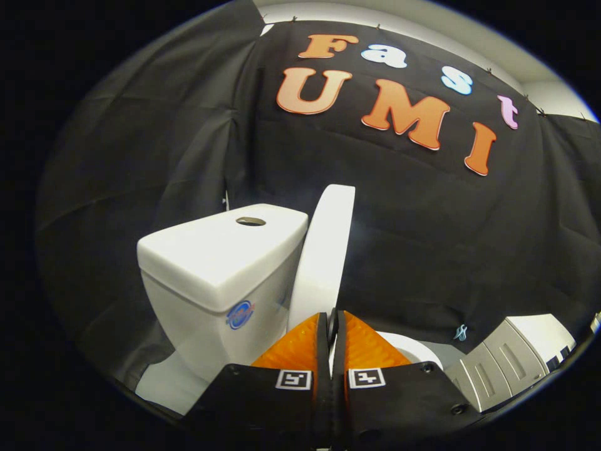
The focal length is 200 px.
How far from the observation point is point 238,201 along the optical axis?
109.6cm

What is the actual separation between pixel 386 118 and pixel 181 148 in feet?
3.162

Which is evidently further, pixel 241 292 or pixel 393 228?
pixel 393 228

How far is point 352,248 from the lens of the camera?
1.021m

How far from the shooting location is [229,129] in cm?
92.6

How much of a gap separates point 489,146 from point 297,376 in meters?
1.336

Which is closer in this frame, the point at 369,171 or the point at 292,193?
the point at 369,171

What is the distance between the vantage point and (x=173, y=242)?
0.684 feet

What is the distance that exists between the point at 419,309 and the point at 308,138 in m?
1.305

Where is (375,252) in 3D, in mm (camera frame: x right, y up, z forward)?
(383, -161, 997)

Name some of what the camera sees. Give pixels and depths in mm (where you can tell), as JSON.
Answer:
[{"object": "upright white plastic toilet lid", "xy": [325, 250]}, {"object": "white ceramic tank", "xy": [218, 263], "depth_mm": 191}, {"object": "round blue sticker", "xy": [240, 314]}]

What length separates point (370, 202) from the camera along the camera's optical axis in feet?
3.079

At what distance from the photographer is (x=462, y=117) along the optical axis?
68.3 cm

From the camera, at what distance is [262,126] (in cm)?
95.8

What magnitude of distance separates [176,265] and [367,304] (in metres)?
1.164

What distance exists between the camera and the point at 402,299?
1033mm

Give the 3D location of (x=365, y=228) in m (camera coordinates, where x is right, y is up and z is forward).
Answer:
(0.322, -0.015, 0.977)

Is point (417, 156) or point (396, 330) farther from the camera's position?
point (396, 330)
